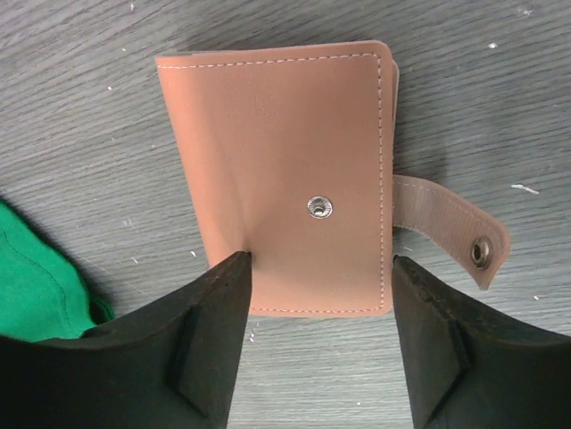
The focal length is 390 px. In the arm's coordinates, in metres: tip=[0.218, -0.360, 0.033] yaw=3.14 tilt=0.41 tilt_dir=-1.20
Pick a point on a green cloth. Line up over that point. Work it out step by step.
Green cloth: pixel (18, 290)
Spot straight below the gripper: (320, 263)
Error right in the picture ≈ -0.168 m
Error up in the picture ≈ -0.044 m
Picture right, in the arm's axes = (cos(yaw), sin(yaw)) = (cos(3.14), sin(3.14)) = (-1.000, 0.002)
Picture up, in the arm's axes = (-sin(yaw), cos(yaw)) = (-0.002, -1.000)
Move = error right × picture right + error up × picture up = -0.168 × (-1.000, 0.002) + (-0.044) × (-0.002, -1.000) = (0.168, 0.044) m
Target = tip + move = (0.218, -0.360) + (0.168, 0.044) = (0.386, -0.316) m
Distance to move = √(0.168² + 0.044²) = 0.174 m
Lined up before moving (within 0.02 m)? 0.174 ≥ 0.02, so no
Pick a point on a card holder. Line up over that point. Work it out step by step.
Card holder: pixel (283, 112)
Spot straight below the gripper: (320, 263)
Error right in the picture ≈ -0.009 m
Error up in the picture ≈ 0.060 m
Picture right, in the arm's axes = (cos(yaw), sin(yaw)) = (cos(3.14), sin(3.14)) = (-1.000, 0.002)
Picture up, in the arm's axes = (-sin(yaw), cos(yaw)) = (-0.002, -1.000)
Move = error right × picture right + error up × picture up = -0.009 × (-1.000, 0.002) + 0.060 × (-0.002, -1.000) = (0.009, -0.060) m
Target = tip + move = (0.218, -0.360) + (0.009, -0.060) = (0.227, -0.420) m
Distance to move = √(0.009² + (-0.060)²) = 0.061 m
Lined up before moving (within 0.02 m)? 0.061 ≥ 0.02, so no
